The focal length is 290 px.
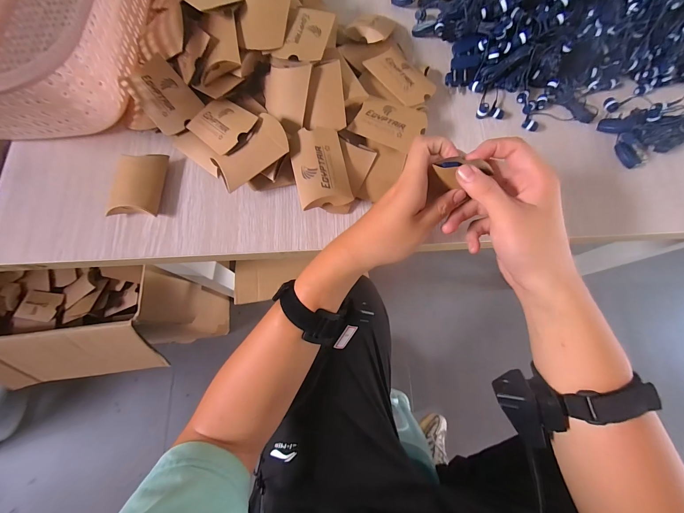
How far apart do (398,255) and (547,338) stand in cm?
14.6

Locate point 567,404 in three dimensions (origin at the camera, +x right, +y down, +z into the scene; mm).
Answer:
(194, 128, 249)

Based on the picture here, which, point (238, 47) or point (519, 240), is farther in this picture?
point (238, 47)

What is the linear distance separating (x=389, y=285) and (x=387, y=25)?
2.366 ft

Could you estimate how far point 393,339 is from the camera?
97.7 cm

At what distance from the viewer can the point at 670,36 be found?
340 millimetres

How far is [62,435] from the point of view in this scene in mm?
971

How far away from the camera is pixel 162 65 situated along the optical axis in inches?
13.36

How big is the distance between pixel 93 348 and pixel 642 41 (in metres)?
1.014

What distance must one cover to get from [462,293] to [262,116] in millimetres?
899

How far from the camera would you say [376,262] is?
268 mm

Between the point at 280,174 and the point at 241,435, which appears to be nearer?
the point at 241,435

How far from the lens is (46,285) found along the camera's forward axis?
62.7 centimetres

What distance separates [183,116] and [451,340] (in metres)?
0.988

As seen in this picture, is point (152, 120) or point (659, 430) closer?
point (659, 430)

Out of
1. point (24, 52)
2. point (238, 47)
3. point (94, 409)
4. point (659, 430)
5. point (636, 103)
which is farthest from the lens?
point (94, 409)

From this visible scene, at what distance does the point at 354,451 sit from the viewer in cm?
39.0

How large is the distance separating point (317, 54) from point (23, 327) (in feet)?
2.566

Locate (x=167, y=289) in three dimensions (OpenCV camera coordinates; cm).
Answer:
(-37.3, 7.1, 61.4)

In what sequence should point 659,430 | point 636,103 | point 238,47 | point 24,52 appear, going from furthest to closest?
1. point 24,52
2. point 636,103
3. point 238,47
4. point 659,430

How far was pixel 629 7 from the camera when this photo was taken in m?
0.336

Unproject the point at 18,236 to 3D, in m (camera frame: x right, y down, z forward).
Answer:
(-0.359, -0.022, 0.321)

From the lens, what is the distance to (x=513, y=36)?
0.344 m
